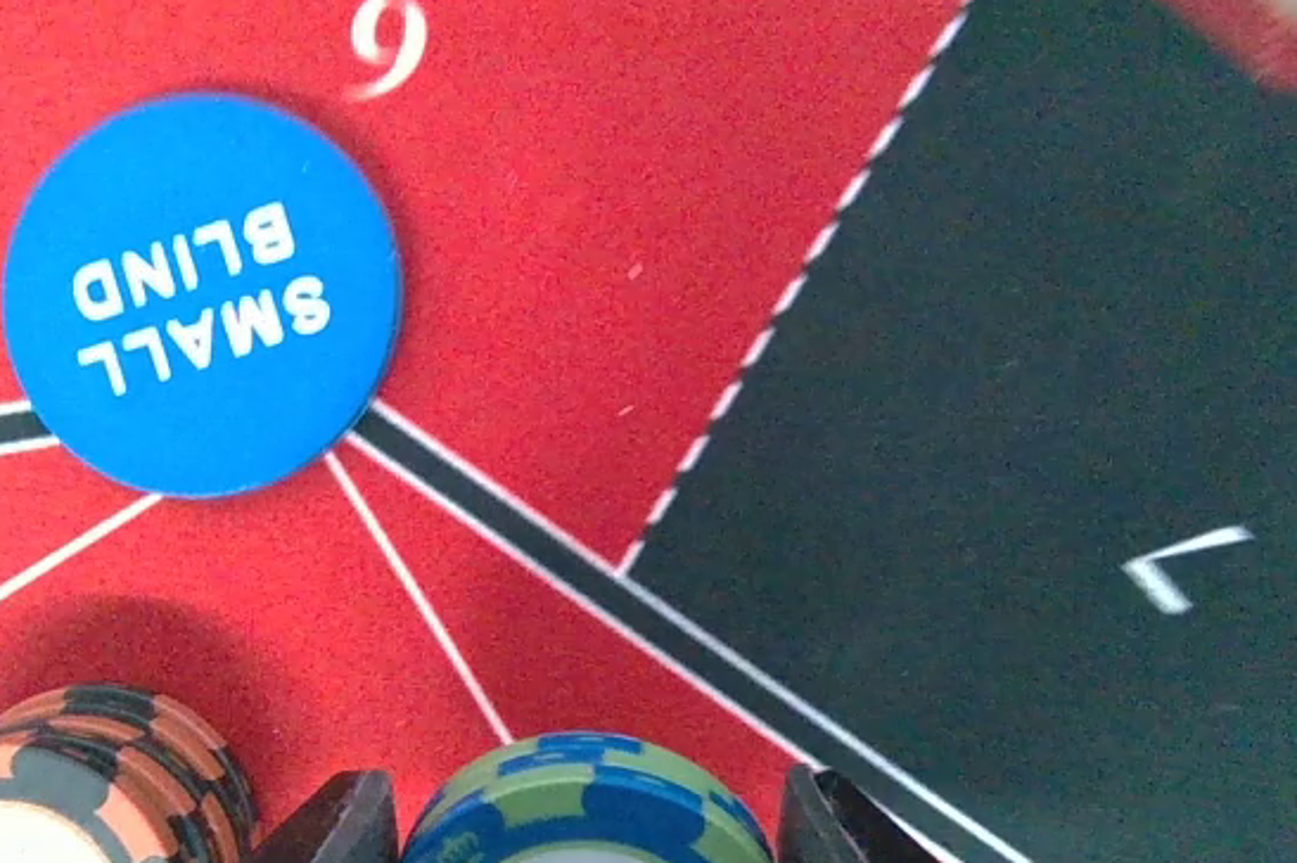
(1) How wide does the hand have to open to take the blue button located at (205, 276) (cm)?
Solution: about 4.9 centimetres
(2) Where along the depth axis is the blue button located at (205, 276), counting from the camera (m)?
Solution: about 0.112 metres
